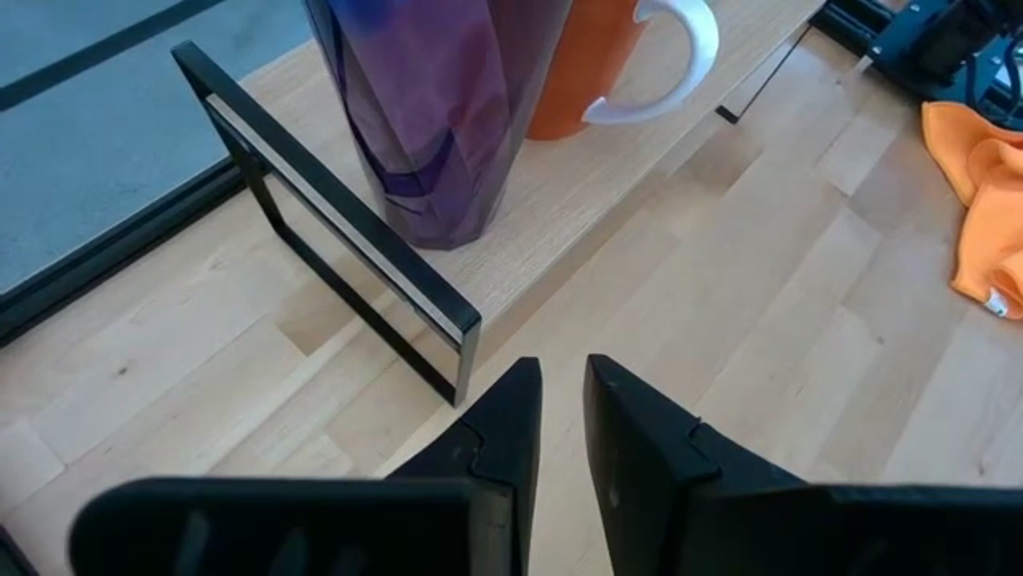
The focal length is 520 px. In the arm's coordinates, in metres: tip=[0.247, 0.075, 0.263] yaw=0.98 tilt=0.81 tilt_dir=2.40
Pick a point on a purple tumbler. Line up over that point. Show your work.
Purple tumbler: pixel (438, 63)
Spot straight below the gripper: (468, 496)
Offset right in the picture ≈ -0.032 m
Offset up in the picture ≈ 0.089 m
Picture right, in the arm's axes = (cos(yaw), sin(yaw)) = (cos(0.98), sin(0.98)) = (0.557, 0.830)
Picture up, in the arm's axes = (-sin(yaw), cos(yaw)) = (-0.830, 0.557)
Move = offset right · picture right + offset up · picture up = -0.032 · (0.557, 0.830) + 0.089 · (-0.830, 0.557) = (-0.092, 0.023) m
Goal = tip + move = (0.247, 0.075) + (-0.092, 0.023) = (0.155, 0.098) m
Distance to move = √((-0.092)² + 0.023²) = 0.095 m
Lined up already (within 0.02 m)? 0.095 ≥ 0.02, so no
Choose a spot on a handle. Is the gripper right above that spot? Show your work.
Handle: pixel (605, 112)
Spot straight below the gripper: (468, 496)
Offset right in the picture ≈ 0.051 m
Offset up in the picture ≈ 0.174 m
Picture right, in the arm's axes = (cos(yaw), sin(yaw)) = (cos(0.98), sin(0.98)) = (0.557, 0.830)
Picture up, in the arm's axes = (-sin(yaw), cos(yaw)) = (-0.830, 0.557)
Move = offset right · picture right + offset up · picture up = 0.051 · (0.557, 0.830) + 0.174 · (-0.830, 0.557) = (-0.116, 0.139) m
Goal = tip + move = (0.247, 0.075) + (-0.116, 0.139) = (0.131, 0.214) m
Distance to move = √((-0.116)² + 0.139²) = 0.181 m
Lined up (within 0.02 m)? 0.181 ≥ 0.02, so no
